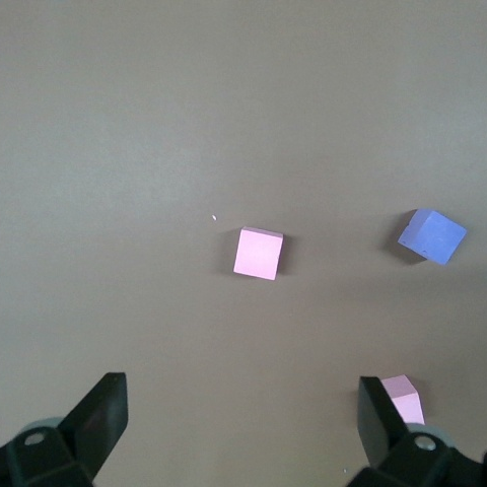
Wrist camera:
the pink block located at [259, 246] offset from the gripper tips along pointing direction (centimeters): 39.8
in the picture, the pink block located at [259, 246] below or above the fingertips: above
